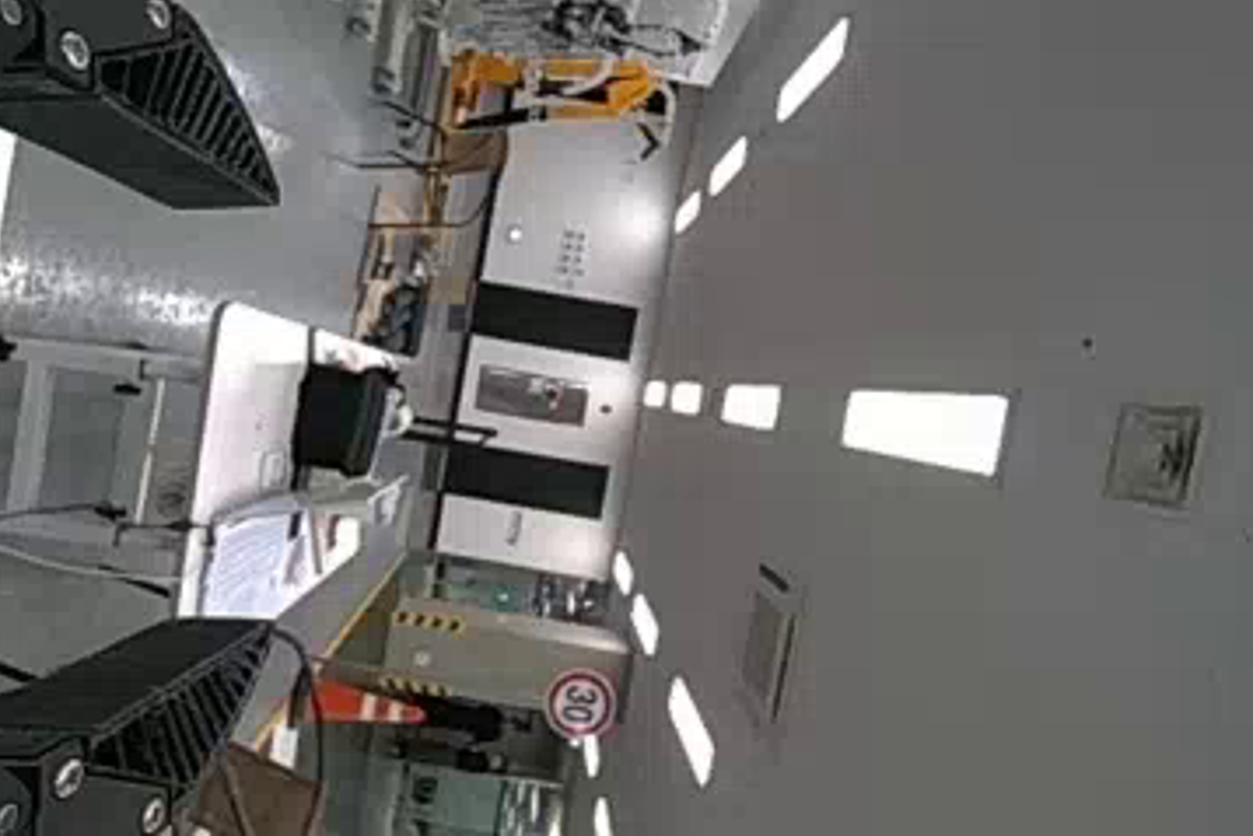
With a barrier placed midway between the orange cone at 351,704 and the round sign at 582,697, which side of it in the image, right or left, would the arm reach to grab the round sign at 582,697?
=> Right
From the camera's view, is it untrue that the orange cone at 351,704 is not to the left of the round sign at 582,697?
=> Yes
